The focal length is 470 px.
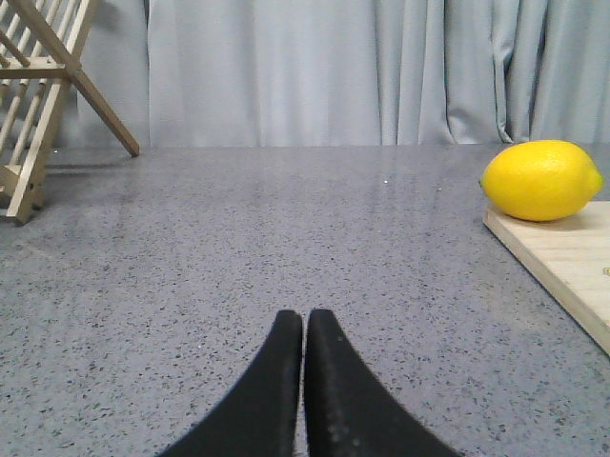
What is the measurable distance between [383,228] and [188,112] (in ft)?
1.457

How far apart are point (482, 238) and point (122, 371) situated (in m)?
0.301

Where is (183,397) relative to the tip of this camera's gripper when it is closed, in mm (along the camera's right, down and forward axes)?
(-61, 62, 121)

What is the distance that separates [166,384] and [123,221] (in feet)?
0.848

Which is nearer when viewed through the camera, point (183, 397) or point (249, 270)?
point (183, 397)

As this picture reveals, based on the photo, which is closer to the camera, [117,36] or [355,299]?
[355,299]

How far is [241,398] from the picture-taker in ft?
0.248

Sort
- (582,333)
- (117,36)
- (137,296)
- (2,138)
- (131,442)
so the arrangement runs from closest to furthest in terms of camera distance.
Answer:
1. (131,442)
2. (582,333)
3. (137,296)
4. (2,138)
5. (117,36)

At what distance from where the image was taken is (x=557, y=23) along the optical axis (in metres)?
0.687

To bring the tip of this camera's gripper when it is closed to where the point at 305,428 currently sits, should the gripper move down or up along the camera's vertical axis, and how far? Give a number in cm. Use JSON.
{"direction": "down", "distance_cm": 6.8}

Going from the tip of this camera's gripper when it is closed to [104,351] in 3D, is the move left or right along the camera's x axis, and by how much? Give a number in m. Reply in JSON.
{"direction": "left", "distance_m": 0.116}

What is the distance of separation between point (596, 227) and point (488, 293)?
0.428ft

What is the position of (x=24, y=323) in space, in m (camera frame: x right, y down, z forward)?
(-0.180, 0.073, 0.304)

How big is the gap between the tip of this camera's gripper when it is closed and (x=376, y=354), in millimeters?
162

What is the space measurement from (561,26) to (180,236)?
61.9 centimetres

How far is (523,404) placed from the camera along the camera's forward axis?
22.8 cm

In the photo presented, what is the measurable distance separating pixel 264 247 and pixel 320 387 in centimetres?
31.9

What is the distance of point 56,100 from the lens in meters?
0.517

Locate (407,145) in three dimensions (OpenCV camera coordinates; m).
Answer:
(0.165, -0.104, 0.761)

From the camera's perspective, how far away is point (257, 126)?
2.531 ft

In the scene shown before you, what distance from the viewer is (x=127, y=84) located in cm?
73.6

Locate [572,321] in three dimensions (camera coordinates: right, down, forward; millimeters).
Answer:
(163, 69, 291)

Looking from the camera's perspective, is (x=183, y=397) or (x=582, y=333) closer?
(x=183, y=397)

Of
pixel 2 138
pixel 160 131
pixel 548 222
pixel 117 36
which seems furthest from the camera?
pixel 160 131

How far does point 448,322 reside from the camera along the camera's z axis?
0.962 ft

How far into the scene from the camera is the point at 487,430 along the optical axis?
0.701 feet

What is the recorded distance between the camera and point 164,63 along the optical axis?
0.721 metres
